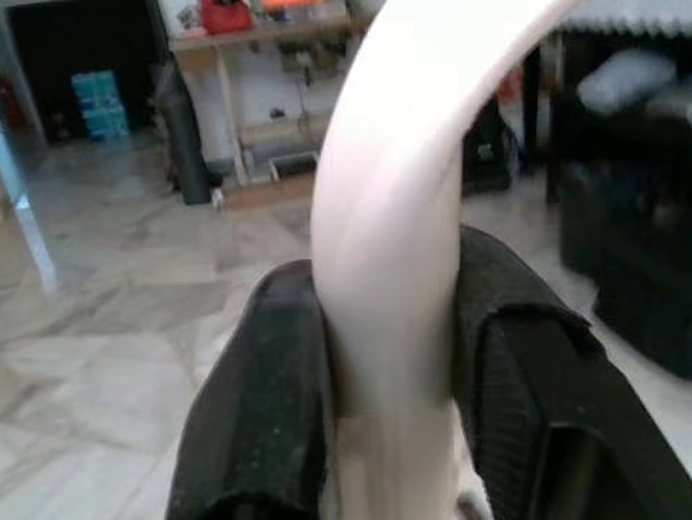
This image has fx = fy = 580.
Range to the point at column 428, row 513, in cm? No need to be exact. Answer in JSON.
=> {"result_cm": 10}
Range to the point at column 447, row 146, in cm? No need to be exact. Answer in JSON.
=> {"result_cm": 6}
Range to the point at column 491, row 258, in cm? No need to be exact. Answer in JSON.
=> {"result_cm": 8}
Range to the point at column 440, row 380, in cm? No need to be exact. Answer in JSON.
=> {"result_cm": 8}
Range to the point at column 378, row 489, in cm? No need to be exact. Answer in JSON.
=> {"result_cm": 9}
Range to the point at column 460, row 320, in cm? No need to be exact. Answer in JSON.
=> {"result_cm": 7}
